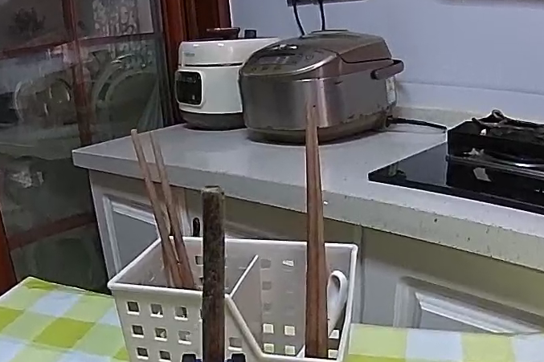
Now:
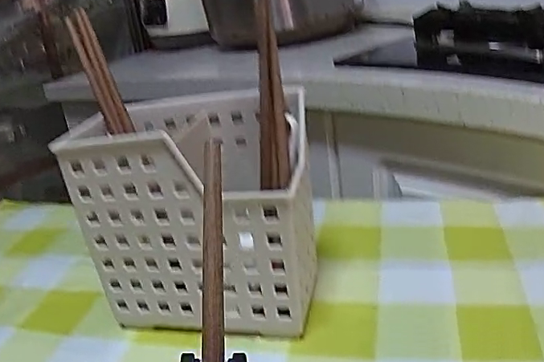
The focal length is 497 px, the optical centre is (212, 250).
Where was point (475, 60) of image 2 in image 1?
[503, 177]
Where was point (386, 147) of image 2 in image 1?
[412, 266]
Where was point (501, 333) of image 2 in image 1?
out of view
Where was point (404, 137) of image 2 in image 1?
[431, 260]
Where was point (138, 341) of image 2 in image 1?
out of view
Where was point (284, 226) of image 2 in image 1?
out of view
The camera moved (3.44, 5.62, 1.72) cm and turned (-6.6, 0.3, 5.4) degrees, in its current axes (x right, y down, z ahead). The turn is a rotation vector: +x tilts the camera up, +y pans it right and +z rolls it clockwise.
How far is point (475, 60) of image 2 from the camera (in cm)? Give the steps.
In image 1: (503, 177)
Lens distortion: too large to triangulate
Estimated depth ≈ 56.7 cm
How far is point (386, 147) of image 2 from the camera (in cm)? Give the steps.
In image 1: (412, 266)
Lens distortion: too large to triangulate
Estimated depth ≈ 58.6 cm
